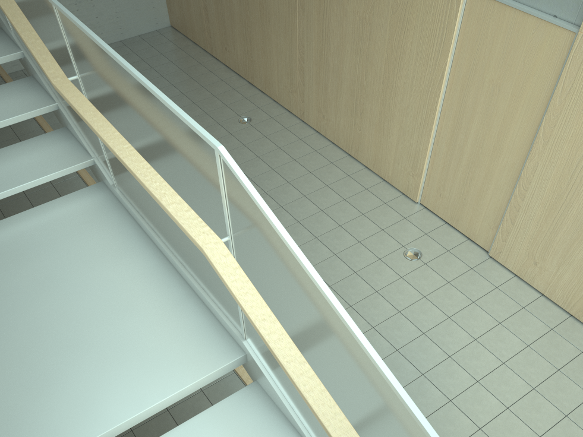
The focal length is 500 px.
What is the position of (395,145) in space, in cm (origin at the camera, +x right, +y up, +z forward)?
(113, 74, 593)

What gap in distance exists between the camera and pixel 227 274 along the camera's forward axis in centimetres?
179

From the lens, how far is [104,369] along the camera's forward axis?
235 cm

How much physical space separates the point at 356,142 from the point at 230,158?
4.87m

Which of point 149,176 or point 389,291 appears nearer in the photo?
point 149,176

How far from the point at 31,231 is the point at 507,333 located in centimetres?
387

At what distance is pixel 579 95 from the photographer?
409 cm

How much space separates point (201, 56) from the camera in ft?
29.0

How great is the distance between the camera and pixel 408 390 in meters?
4.00

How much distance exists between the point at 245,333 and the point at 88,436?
849 mm

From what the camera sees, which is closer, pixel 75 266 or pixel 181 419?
pixel 75 266

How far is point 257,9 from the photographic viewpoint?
7318 mm

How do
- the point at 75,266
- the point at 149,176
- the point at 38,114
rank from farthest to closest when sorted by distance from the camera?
the point at 38,114 → the point at 75,266 → the point at 149,176

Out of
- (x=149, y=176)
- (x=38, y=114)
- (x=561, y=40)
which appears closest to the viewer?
(x=149, y=176)

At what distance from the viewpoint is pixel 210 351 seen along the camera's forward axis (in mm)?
2433

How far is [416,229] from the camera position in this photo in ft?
18.3

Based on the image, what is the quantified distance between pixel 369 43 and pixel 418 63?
0.68m

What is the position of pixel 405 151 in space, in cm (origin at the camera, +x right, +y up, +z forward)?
(122, 67, 582)

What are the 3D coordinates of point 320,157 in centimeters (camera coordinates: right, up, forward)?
(35, 71, 667)

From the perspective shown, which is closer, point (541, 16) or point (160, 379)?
point (160, 379)

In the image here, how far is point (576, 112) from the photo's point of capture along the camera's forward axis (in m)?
4.13

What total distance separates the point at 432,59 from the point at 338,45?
53.9 inches

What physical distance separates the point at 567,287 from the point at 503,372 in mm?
1048
